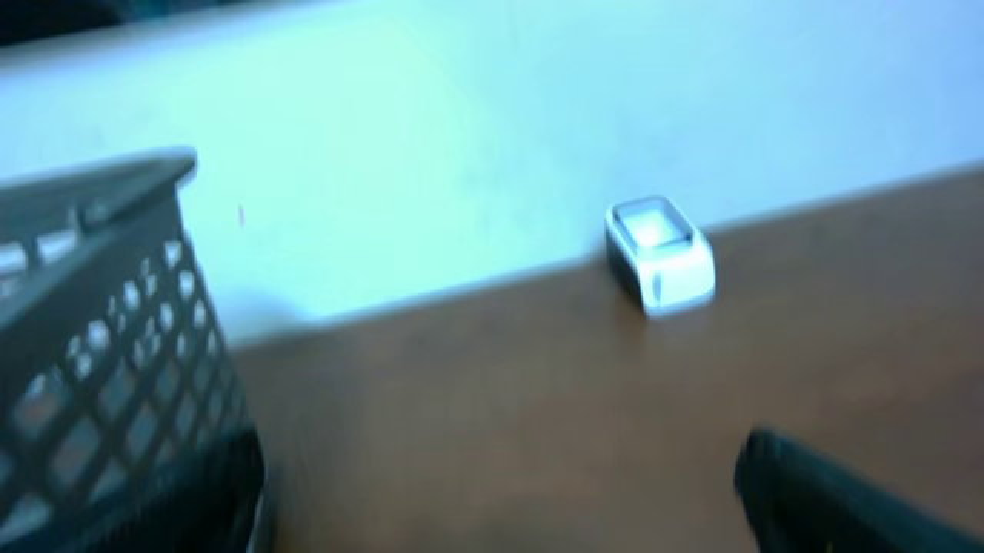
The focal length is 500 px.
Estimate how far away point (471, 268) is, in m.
0.671
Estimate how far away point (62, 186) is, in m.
0.320
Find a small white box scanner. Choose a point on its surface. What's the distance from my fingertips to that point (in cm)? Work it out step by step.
Where the fingertips would meet: pixel (490, 453), depth ≈ 9.5 cm
Small white box scanner: pixel (661, 255), depth ≈ 53.4 cm
Forward = object depth - fingertip depth = 53.4 - 9.5 = 43.9 cm
Right of the fingertips ≈ 17.8 cm
Down from the fingertips ≈ -5.7 cm
Straight-line distance = √(forward² + right² + down²) = √(43.9² + 17.8² + (-5.7)²) = 47.7 cm
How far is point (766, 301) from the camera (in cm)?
53.6
